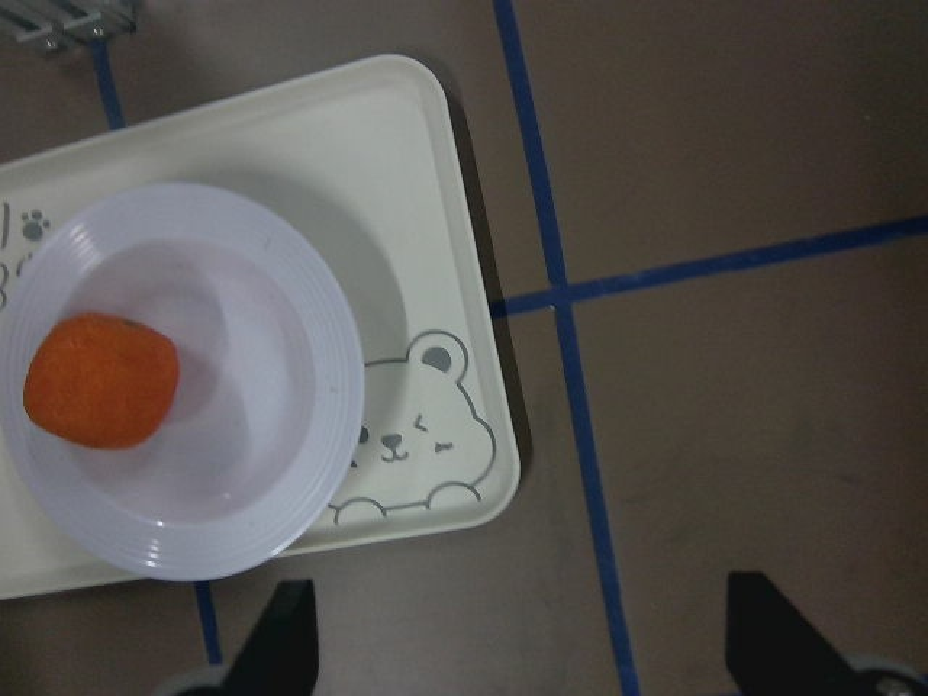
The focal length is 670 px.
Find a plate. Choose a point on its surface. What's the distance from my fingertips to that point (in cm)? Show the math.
Where the fingertips would meet: pixel (516, 590), depth: about 16.0 cm
Plate: pixel (247, 460), depth: about 40.4 cm
Forward = object depth - fingertip depth = 40.4 - 16.0 = 24.4 cm
Right of the fingertips: about -14.3 cm
Down from the fingertips: about 1.0 cm
Straight-line distance = sqrt(forward^2 + right^2 + down^2) = sqrt(24.4^2 + (-14.3)^2 + 1.0^2) = 28.3 cm
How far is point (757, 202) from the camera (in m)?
0.35
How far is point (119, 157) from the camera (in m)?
0.41
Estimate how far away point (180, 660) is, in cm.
41.9
